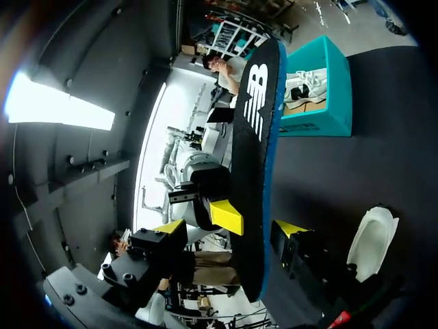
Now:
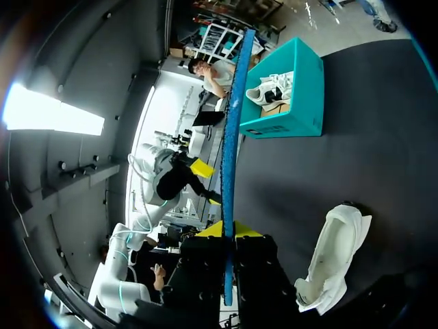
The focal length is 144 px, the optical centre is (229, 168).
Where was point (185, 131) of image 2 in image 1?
[196, 128]
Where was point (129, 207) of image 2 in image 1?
[137, 203]
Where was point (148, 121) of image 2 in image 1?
[160, 117]
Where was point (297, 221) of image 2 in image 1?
[325, 223]
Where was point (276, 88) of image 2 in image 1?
[304, 85]
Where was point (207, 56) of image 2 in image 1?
[220, 53]
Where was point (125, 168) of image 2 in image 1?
[135, 163]
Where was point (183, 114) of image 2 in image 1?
[195, 111]
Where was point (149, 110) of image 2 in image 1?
[160, 107]
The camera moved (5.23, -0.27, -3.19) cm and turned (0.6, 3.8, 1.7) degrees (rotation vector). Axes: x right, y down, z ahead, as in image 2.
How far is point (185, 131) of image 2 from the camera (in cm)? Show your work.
Match in image 1: (196, 128)
Lens distortion: small
Corrected for the turn = (196, 128) rotated by (-0.6, -3.8, -1.7) degrees = (185, 130)
Parallax in y = 130 - 131 = -1 px, too small to triangulate
Depth ≈ 374.0 cm
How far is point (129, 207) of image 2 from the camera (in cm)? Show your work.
Match in image 1: (137, 203)
Lens distortion: too large to triangulate
Depth ≈ 396.4 cm
